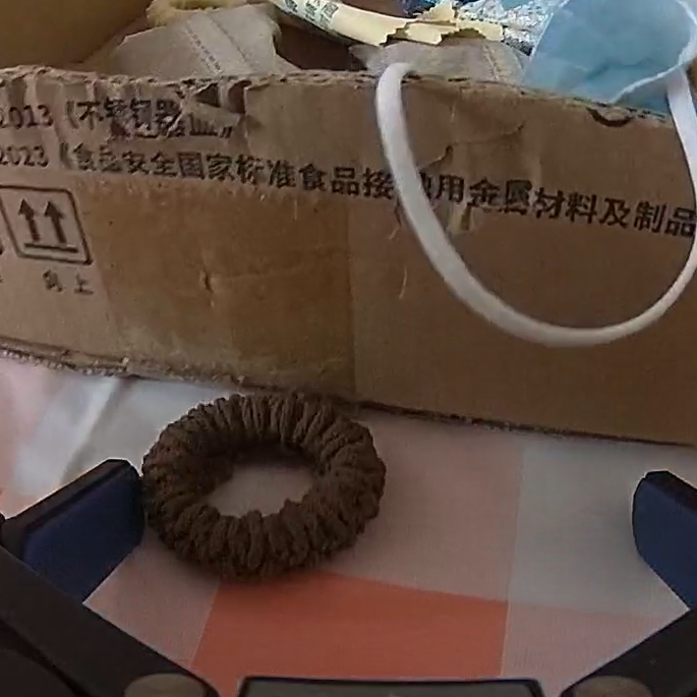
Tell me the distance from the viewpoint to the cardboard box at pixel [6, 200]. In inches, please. 5.7
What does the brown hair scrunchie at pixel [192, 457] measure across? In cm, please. 4.7
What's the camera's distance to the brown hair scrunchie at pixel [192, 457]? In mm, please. 150
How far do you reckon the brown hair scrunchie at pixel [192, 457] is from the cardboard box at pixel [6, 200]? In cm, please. 6.7
